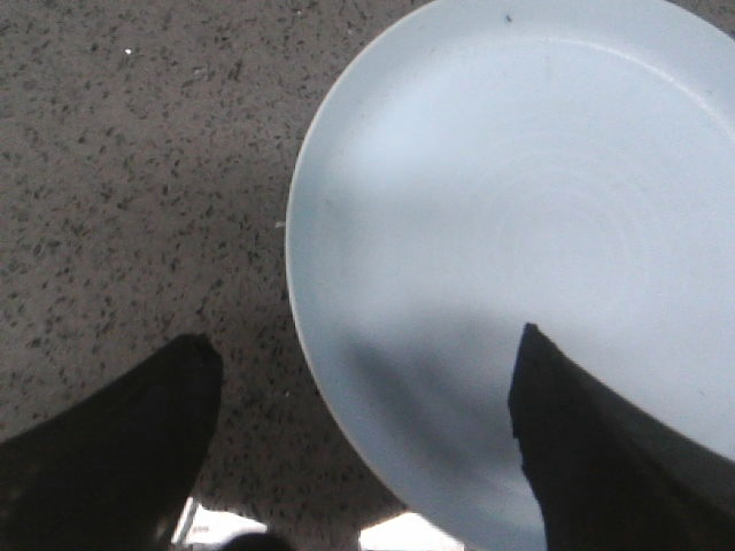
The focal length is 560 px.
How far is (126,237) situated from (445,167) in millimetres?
108

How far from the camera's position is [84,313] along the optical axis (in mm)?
176

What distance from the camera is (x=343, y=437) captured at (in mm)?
173

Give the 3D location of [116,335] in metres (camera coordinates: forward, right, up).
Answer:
(0.175, -0.078, -0.026)

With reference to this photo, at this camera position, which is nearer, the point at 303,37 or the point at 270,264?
the point at 270,264

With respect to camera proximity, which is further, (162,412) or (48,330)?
(48,330)

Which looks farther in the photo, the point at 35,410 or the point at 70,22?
the point at 70,22

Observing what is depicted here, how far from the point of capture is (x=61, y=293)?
6.94 inches

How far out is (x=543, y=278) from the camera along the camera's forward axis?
190 millimetres

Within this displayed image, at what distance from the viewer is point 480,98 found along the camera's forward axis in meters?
0.204

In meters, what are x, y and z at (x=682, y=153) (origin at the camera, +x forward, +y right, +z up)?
(0.207, 0.114, 0.035)

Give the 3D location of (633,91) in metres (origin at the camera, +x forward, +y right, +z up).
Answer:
(0.210, 0.098, 0.059)

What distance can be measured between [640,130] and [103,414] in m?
0.198

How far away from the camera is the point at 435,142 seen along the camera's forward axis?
0.653ft

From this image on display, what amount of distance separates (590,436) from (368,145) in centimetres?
12.6

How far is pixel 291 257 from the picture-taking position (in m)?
0.167

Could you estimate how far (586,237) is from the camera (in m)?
0.195

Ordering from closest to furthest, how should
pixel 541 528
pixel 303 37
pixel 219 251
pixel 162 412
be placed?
pixel 162 412
pixel 541 528
pixel 219 251
pixel 303 37

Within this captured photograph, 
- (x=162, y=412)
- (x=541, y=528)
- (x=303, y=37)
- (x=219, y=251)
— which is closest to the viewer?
(x=162, y=412)

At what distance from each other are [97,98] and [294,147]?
0.225 ft

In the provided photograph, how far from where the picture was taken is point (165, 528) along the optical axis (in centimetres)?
9.0

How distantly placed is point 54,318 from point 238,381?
0.060 meters

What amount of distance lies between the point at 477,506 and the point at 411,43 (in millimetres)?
147
